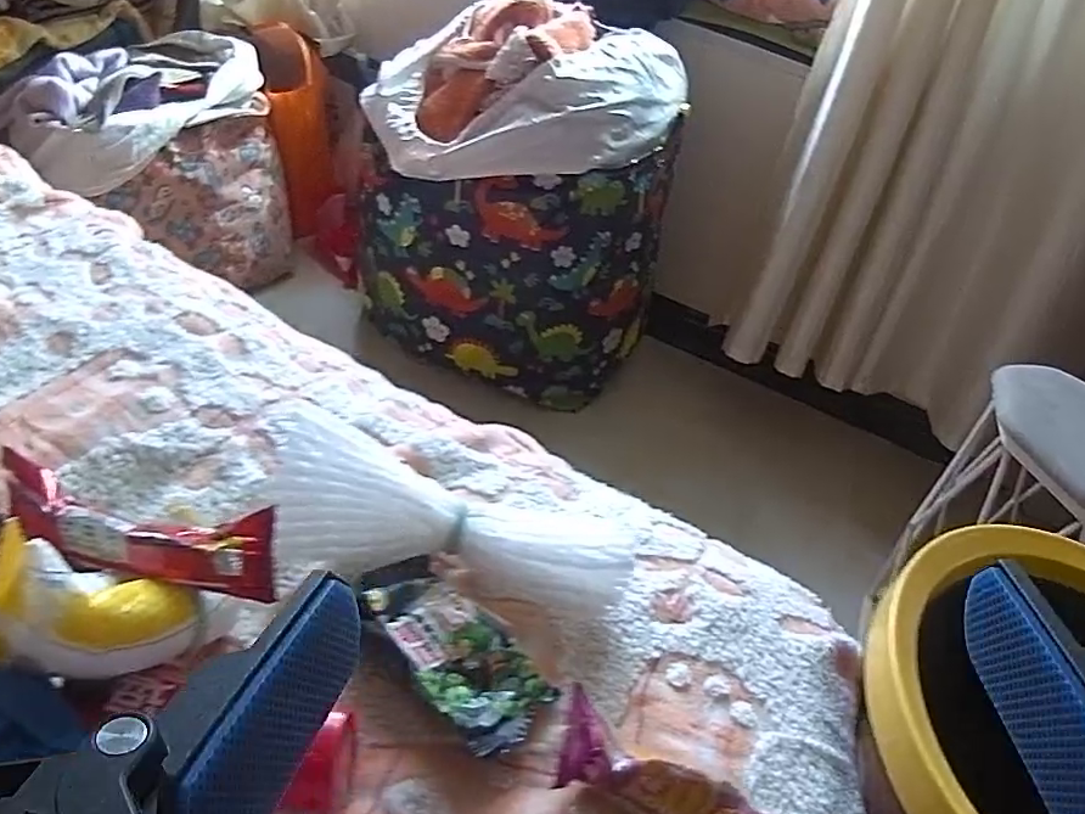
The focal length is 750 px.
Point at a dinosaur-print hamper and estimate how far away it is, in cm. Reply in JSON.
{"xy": [521, 285], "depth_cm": 110.2}
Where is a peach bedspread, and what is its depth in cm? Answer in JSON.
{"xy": [150, 389], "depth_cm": 27.1}
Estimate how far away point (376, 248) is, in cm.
117.0
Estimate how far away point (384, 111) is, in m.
1.001
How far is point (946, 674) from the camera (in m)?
0.385
